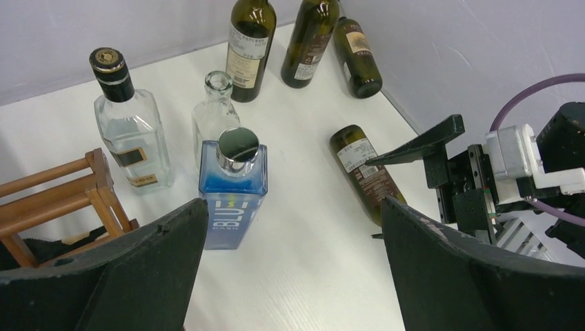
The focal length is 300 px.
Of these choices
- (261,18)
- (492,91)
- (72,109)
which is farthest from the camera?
(492,91)

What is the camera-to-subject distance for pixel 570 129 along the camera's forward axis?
0.27m

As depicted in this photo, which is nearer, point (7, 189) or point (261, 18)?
point (7, 189)

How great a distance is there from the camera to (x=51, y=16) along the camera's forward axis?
45.2 cm

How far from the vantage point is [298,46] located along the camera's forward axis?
585mm

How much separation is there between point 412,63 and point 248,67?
425 mm

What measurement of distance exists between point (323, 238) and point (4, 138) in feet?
1.82

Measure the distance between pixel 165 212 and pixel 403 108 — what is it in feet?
2.09

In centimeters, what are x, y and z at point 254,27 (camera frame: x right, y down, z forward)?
(-6.7, -21.8, 46.7)

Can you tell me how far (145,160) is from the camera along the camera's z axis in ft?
1.30

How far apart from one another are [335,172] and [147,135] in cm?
36.9

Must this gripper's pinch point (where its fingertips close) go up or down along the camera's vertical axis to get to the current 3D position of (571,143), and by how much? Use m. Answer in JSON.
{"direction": "up", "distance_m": 0.040}

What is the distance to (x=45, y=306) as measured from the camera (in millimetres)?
53

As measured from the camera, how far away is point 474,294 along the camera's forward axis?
70 millimetres

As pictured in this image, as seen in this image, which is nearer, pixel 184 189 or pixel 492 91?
pixel 184 189

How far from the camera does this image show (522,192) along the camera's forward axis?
0.23 m

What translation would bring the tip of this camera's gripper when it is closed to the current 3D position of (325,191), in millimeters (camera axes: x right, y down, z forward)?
(57, 31, 442)

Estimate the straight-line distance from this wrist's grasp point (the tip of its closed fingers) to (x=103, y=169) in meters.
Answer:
0.25

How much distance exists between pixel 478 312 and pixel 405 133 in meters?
0.69

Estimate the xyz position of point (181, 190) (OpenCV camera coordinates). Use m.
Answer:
(-0.201, 0.042, 0.518)

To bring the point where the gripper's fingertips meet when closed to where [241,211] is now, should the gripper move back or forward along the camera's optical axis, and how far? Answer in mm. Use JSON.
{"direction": "forward", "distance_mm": 157}

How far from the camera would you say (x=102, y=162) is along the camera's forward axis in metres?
0.32

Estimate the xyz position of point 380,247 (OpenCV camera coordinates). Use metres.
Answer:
(0.160, 0.156, 0.573)

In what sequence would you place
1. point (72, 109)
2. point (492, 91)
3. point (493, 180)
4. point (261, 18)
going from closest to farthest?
point (493, 180)
point (261, 18)
point (72, 109)
point (492, 91)

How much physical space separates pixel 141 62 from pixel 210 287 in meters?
0.46

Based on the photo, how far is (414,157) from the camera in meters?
0.36

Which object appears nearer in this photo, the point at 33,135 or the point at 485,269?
the point at 485,269
